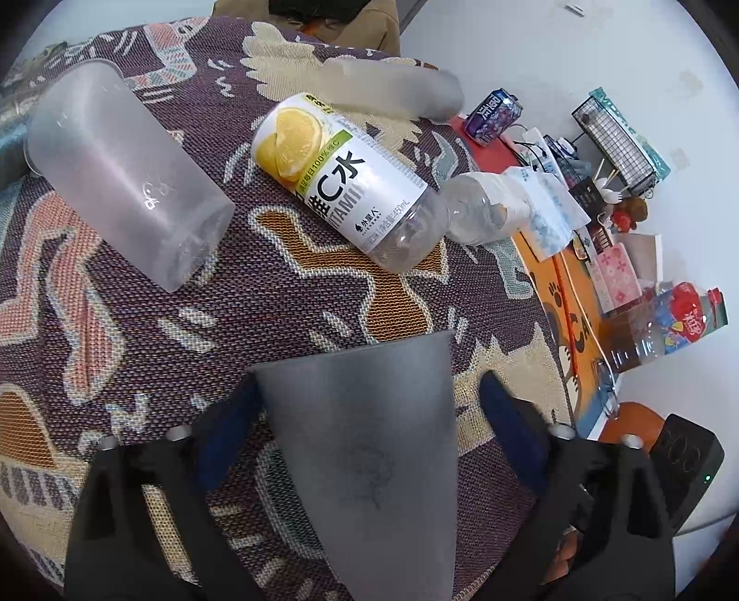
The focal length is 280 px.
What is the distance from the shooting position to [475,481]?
0.17 metres

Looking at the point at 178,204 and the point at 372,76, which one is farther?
the point at 372,76

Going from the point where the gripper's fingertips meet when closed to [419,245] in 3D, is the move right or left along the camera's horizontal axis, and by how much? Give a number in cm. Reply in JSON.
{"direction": "right", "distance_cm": 3.1}

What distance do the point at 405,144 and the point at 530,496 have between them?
0.40 metres

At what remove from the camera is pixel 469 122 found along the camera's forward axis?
0.41m

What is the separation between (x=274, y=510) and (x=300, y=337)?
0.322ft

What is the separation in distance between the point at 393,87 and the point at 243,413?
0.35 m

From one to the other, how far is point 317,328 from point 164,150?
129mm

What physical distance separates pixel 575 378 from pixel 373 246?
13.93 inches

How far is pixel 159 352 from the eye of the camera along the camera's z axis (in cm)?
11.2

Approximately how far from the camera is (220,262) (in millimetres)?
145

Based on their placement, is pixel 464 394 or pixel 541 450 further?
pixel 464 394

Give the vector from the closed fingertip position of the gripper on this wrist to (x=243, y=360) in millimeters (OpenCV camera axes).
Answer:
(-64, -2, 3)

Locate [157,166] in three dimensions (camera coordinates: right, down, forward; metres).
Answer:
(-0.098, -0.060, 0.094)

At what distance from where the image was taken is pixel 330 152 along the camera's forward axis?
0.469 feet

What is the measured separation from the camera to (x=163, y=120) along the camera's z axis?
15.4 centimetres

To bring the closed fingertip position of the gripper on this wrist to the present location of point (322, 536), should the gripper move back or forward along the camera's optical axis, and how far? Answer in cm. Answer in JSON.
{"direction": "back", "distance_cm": 3.6}

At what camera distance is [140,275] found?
4.65 inches

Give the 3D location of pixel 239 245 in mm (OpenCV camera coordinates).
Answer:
(-78, -30, 155)

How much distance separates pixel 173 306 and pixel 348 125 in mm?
143

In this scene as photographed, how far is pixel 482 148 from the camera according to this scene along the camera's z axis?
17.06 inches

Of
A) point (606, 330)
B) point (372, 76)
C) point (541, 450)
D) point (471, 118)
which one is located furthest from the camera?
point (606, 330)

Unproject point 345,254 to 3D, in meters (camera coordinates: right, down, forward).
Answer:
(-0.016, -0.028, 0.190)

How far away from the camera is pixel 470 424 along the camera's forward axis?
0.19 m

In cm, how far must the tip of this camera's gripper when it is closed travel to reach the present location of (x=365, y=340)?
4.3

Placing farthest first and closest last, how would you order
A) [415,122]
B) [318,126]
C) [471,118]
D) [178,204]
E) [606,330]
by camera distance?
[606,330] > [471,118] > [415,122] > [318,126] > [178,204]

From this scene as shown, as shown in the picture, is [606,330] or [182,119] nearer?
[182,119]
